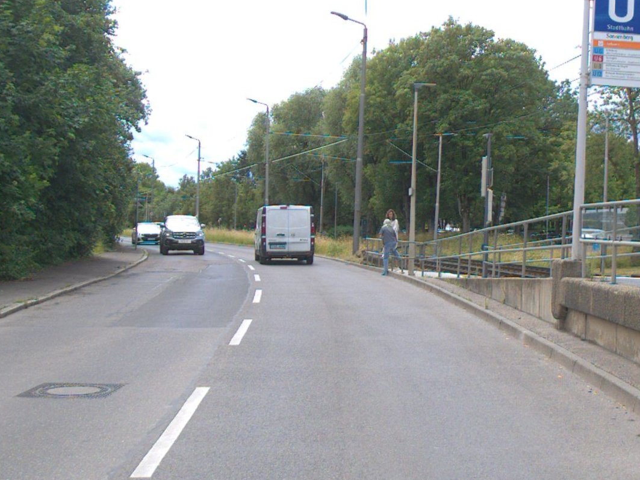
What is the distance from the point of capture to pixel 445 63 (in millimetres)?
67251

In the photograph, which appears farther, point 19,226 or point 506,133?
point 506,133

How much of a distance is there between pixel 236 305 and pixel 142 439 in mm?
10501

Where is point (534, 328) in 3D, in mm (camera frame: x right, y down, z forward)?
(2856, 1123, 12772)

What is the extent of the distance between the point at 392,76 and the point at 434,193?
9.60 m

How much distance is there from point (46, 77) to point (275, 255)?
12.6m

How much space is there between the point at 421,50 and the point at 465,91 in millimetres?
4312

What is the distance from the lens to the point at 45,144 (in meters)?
21.0

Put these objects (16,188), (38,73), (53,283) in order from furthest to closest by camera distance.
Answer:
(38,73), (53,283), (16,188)

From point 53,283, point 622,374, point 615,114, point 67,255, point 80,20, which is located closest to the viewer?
point 622,374

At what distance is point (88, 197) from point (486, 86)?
50.1 metres

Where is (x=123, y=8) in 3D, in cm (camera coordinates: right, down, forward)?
(-580, -654, 2929)

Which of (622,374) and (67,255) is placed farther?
(67,255)

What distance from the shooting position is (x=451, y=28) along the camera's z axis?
69.5 meters

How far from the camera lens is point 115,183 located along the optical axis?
3006 cm

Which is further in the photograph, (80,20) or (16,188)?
(80,20)

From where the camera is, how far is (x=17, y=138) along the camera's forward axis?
2075cm

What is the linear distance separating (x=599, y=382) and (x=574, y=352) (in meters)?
1.40

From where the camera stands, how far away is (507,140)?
68.5 meters

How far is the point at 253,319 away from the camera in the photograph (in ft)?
49.9

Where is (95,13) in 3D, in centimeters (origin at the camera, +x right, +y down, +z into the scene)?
(-642, -621, 2848)

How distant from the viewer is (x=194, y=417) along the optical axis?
25.6 feet

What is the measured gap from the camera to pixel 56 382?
9.55 metres
